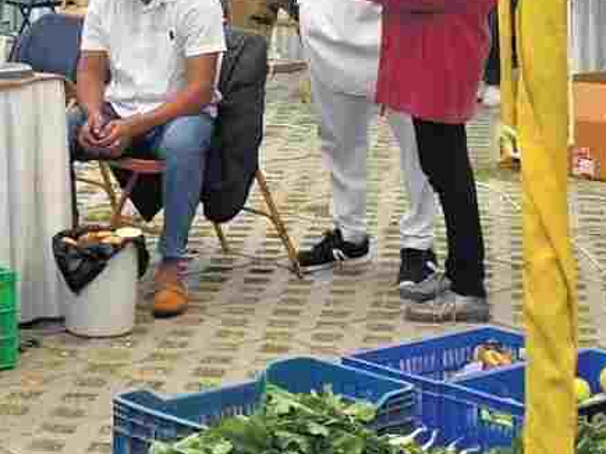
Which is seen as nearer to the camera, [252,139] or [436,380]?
[436,380]

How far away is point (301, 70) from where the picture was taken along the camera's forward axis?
1425 centimetres

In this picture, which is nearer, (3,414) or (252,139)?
(3,414)

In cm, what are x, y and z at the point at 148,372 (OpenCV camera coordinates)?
(-48, 45, 657)

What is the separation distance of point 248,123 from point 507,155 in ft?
12.0

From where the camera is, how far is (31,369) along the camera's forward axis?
6.62 metres

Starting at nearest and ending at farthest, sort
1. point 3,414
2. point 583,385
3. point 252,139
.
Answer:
point 583,385, point 3,414, point 252,139

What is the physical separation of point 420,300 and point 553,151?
493 cm

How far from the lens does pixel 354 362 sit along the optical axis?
5.54 metres

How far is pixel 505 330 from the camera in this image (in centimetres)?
588

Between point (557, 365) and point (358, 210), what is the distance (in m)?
5.54

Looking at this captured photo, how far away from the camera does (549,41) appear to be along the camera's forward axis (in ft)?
8.16

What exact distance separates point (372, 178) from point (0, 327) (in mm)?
3962

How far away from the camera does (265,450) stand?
454cm

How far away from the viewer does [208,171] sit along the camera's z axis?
7.48 metres

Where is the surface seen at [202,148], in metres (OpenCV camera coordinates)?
(-0.34, -0.27, 7.22)

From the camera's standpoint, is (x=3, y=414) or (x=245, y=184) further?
(x=245, y=184)

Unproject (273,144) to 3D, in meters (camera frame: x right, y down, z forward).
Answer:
(-0.16, -0.44, 11.43)

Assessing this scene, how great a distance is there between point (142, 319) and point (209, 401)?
211cm

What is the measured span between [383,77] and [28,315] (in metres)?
1.43

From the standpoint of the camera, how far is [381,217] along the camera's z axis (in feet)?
30.5

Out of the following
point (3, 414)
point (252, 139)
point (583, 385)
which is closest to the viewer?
point (583, 385)

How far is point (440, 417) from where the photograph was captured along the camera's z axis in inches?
206
